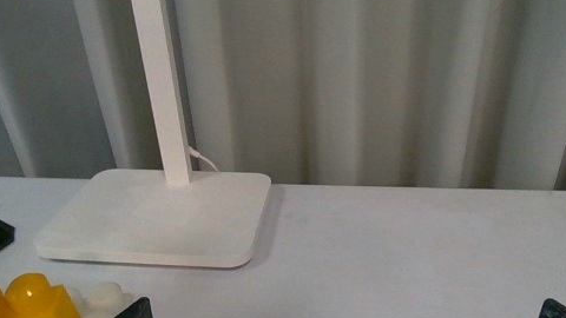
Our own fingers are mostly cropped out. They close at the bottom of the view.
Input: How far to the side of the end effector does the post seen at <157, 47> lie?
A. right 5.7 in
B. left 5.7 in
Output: B
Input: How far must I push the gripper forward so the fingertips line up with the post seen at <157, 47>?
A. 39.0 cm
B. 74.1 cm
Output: A
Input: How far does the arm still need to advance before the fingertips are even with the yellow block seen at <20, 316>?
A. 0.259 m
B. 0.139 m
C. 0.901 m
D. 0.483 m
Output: B
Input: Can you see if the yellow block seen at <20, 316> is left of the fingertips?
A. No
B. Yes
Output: B
